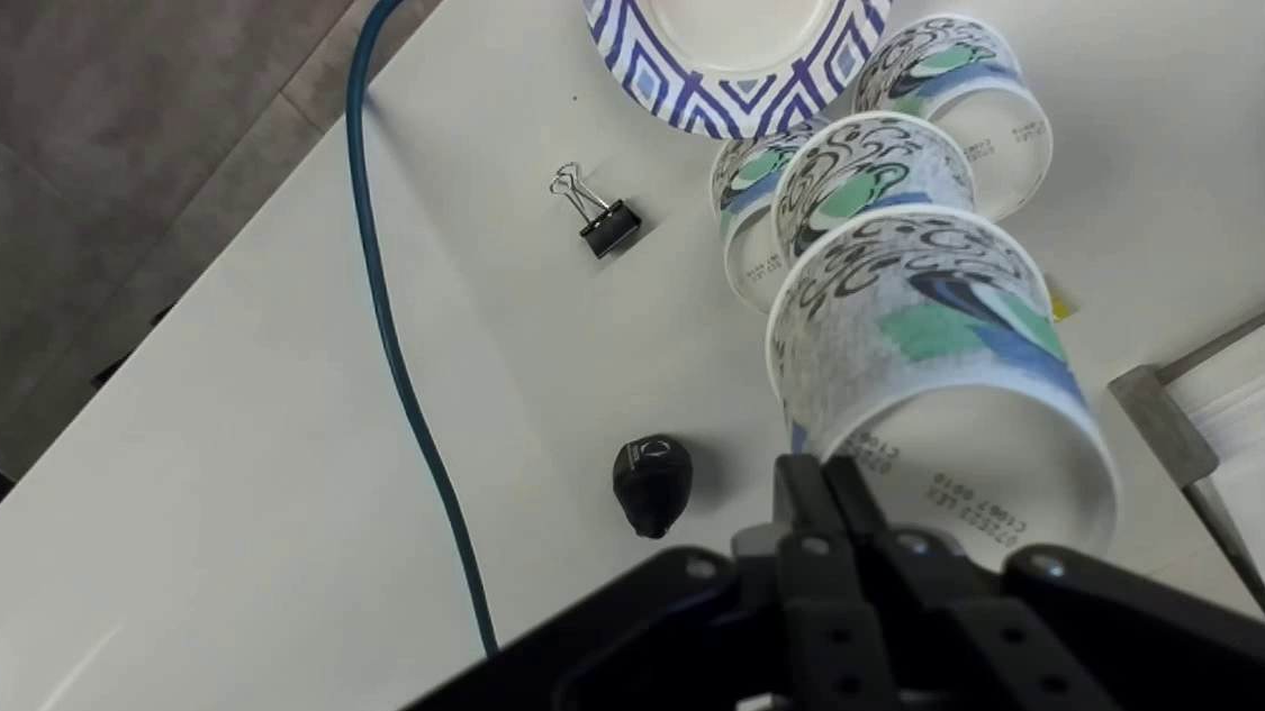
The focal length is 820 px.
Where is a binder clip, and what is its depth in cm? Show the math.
Location: (614, 222)
Opposite edges: (563, 166), (622, 243)
Apparent span = √((622 − 563)² + (243 − 166)²) = 97 px
Actual span ≈ 5.6 cm
Distance from the camera = focal length × actual span / apparent span = 820 × 5.6 / 97 = 47.3 cm
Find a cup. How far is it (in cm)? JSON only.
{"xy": [923, 380], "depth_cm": 16.8}
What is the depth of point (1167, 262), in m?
0.482
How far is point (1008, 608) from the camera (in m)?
0.104
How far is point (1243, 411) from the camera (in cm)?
44.9
